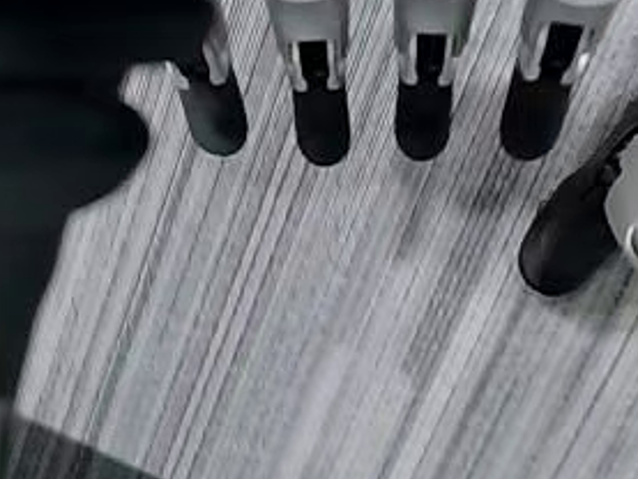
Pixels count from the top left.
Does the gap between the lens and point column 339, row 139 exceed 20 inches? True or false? False
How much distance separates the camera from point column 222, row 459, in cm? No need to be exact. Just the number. 67
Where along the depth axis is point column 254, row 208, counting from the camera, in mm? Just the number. 626
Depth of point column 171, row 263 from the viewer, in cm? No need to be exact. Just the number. 65
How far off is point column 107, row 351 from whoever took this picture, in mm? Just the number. 672
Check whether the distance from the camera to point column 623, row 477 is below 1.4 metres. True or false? True
